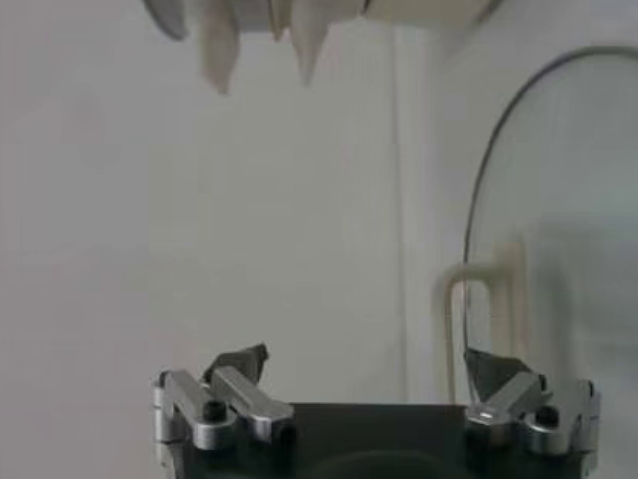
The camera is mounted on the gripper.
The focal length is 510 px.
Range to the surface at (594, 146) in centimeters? 23.8
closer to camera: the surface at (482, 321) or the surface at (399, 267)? surface at (482, 321)
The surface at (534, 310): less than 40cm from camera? Yes
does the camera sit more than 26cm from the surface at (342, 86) Yes
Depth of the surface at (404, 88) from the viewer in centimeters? 58.6
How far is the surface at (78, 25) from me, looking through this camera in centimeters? 65.5
